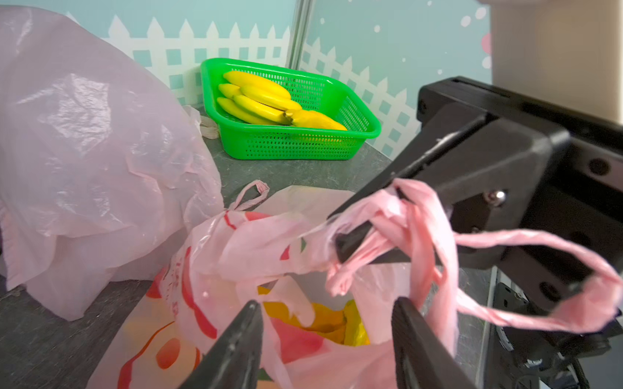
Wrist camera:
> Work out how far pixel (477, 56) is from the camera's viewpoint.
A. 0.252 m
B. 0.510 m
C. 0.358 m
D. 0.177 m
B. 0.510 m
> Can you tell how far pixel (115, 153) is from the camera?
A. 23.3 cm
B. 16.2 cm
A. 23.3 cm
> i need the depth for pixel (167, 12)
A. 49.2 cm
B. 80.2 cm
A. 49.2 cm
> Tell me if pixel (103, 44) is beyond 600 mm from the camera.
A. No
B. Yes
A. No
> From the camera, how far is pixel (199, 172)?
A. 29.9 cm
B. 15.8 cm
A. 29.9 cm
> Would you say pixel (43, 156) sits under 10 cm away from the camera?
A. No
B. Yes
A. No
